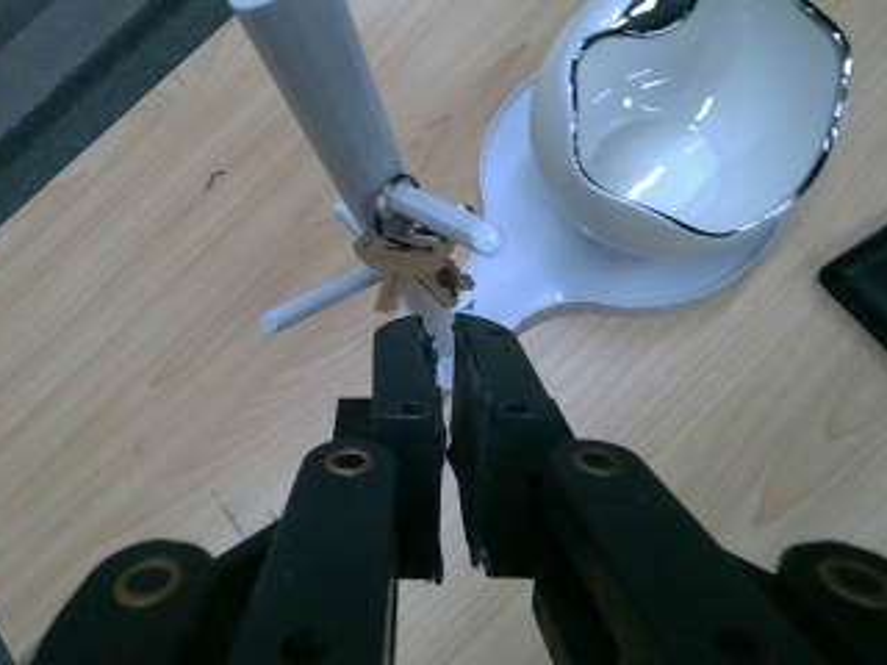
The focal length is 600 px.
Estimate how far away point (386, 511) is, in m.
0.063
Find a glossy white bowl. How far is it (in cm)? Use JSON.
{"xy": [688, 101], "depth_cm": 33.1}
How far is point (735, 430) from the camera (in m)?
0.304
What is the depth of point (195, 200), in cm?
40.6
